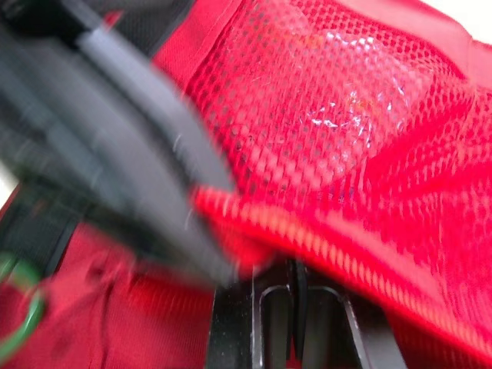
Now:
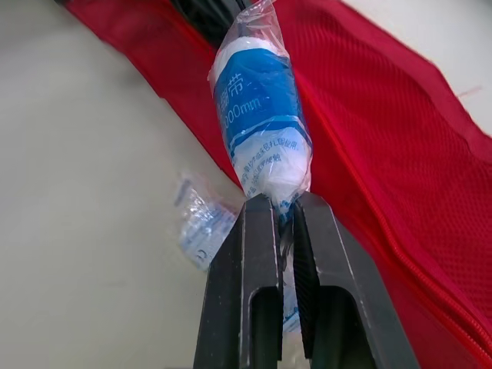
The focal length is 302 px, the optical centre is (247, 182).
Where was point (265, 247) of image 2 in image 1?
on the gripper
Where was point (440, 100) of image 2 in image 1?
out of view
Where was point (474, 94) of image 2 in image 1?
out of view
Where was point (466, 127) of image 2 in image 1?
out of view
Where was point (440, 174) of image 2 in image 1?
out of view
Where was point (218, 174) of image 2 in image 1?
out of view
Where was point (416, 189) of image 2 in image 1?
out of view
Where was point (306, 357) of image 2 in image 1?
on the gripper
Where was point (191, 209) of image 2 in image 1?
out of view
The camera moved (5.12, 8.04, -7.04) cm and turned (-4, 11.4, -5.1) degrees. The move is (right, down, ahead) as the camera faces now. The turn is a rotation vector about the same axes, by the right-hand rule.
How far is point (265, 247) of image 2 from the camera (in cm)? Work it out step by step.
Match in image 1: it moves with the camera, so can't triangulate
Estimated depth: about 6.7 cm
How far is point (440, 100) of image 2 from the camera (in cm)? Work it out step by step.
Match in image 1: out of view, so can't triangulate
Estimated depth: about 21.8 cm
